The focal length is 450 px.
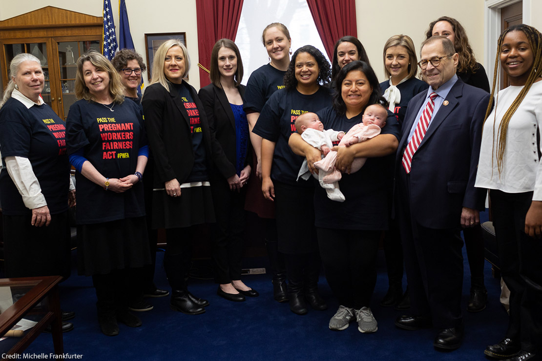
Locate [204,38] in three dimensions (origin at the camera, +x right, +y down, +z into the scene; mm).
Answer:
(-877, -1873, 5871)

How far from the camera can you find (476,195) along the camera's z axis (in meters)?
1.98

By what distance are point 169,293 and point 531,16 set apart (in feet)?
14.7

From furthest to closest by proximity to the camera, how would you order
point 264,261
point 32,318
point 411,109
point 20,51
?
point 20,51 > point 264,261 > point 411,109 > point 32,318

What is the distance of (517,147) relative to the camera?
181 cm

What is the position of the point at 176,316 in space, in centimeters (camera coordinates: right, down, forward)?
(-58, 83, 272)

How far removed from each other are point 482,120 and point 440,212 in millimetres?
453

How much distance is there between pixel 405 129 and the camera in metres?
2.26

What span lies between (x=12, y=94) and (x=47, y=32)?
3940mm

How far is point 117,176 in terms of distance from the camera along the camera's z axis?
7.99 feet

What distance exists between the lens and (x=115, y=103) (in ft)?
8.23

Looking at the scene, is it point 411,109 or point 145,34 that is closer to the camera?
point 411,109

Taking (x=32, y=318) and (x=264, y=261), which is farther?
(x=264, y=261)

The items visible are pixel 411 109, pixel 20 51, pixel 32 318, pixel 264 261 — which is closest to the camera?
pixel 32 318

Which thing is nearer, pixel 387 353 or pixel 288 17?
pixel 387 353

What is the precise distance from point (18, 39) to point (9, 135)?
14.0 feet

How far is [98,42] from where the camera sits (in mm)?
5895

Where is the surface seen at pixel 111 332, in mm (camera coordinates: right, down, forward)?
(-888, 847, 2484)

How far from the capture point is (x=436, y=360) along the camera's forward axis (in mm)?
2086

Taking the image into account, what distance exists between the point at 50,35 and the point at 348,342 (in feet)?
18.3

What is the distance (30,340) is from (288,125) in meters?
1.65

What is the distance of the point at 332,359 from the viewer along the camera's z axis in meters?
2.14

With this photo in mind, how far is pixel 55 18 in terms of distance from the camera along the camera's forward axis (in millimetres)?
5809
